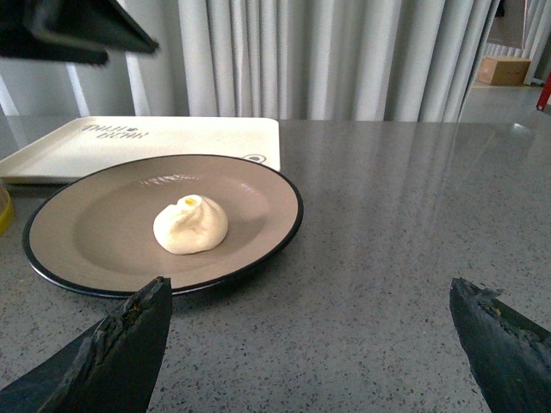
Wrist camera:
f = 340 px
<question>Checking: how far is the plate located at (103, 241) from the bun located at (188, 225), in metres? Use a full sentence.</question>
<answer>Taking depth into account, the plate located at (103, 241) and the bun located at (188, 225) are 0.088 m apart.</answer>
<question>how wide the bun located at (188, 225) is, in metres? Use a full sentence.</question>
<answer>The span of the bun located at (188, 225) from edge to edge is 0.060 m.</answer>
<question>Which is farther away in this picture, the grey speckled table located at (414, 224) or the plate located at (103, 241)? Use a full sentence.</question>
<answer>Between the grey speckled table located at (414, 224) and the plate located at (103, 241), the greater distance from the camera belongs to the grey speckled table.</answer>
